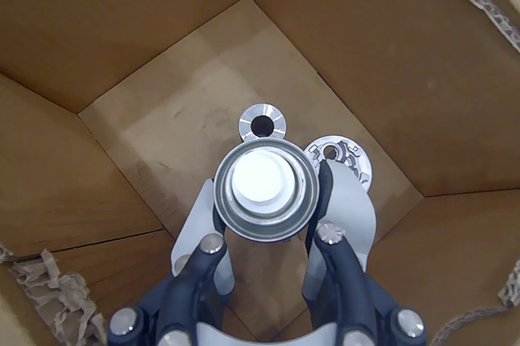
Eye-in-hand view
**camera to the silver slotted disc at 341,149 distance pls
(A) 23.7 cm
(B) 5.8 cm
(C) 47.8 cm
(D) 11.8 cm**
(A) 23.7 cm

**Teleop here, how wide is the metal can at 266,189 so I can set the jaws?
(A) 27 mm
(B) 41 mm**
(B) 41 mm

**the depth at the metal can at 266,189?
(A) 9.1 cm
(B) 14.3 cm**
(A) 9.1 cm

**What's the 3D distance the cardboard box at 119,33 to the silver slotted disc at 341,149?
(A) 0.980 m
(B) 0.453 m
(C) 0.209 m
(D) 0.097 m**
(C) 0.209 m

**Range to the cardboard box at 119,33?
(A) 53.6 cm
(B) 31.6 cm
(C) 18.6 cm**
(C) 18.6 cm

